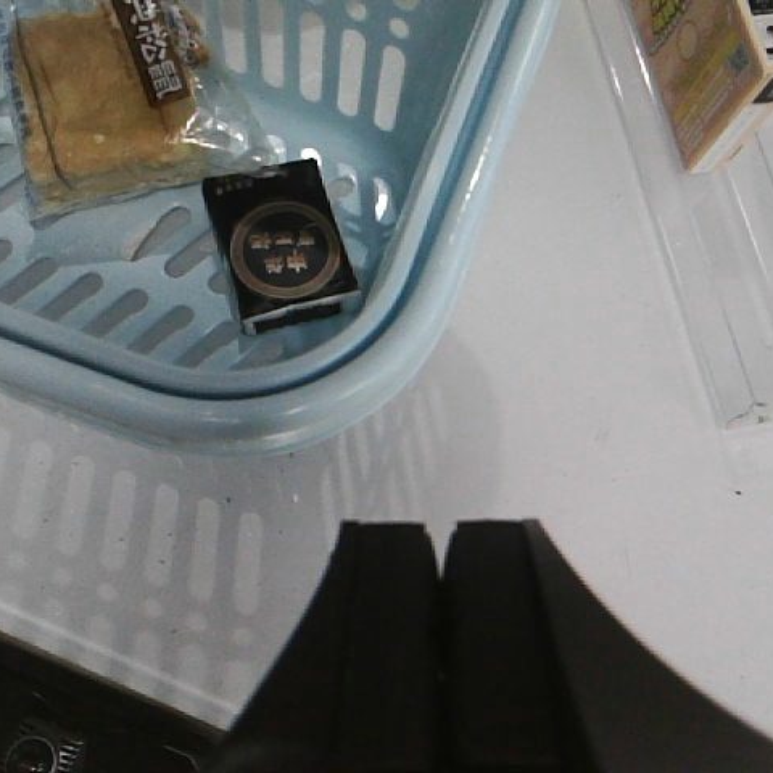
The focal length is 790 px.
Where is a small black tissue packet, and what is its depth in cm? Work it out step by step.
Pixel: (279, 240)
Edge pixels: (261, 173), (304, 320)
Apparent span = √((304 - 261)² + (320 - 173)²) = 153 px
Physical span ≈ 7.4 cm
Distance = focal length · physical span / apparent span = 790 · 7.4 / 153 = 38.2 cm
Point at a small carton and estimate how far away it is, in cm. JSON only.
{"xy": [727, 60], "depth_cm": 38.9}
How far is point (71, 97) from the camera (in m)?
0.349
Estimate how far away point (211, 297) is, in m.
0.379
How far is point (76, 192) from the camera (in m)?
0.359
